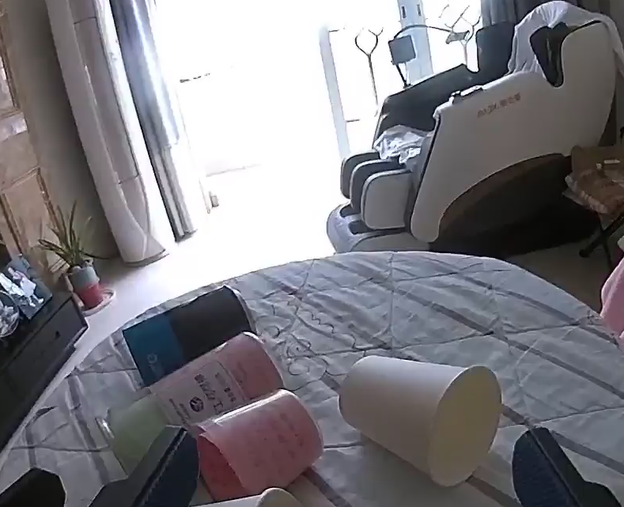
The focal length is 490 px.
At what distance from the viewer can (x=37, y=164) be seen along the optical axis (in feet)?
7.337

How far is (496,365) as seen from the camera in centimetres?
35.1

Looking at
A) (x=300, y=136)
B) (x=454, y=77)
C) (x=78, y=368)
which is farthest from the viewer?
(x=300, y=136)

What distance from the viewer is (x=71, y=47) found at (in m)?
2.269

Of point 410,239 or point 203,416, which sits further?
point 410,239

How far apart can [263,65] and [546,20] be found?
1.818m

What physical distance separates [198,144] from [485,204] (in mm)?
2186

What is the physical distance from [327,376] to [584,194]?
5.044 feet

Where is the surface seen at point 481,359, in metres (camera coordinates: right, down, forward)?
(0.134, 0.083, 0.364)

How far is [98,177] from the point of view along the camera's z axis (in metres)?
2.611

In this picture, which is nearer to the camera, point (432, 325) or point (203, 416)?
point (203, 416)

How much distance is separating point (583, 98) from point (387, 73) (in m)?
1.321

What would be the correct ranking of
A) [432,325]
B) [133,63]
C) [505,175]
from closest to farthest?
[432,325]
[505,175]
[133,63]

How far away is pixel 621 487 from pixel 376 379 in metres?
0.169

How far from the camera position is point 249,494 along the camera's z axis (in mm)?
251

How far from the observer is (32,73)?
2.273 meters

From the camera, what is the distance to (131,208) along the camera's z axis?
2.697m

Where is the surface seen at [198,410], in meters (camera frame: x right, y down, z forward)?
(-0.077, 0.101, 0.304)

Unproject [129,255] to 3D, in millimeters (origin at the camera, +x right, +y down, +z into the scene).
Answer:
(-1097, -5, 2792)

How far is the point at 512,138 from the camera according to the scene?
5.519ft

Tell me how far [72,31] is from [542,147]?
238.3cm

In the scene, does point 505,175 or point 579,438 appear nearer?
point 579,438

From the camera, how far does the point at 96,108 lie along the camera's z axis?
2452 millimetres
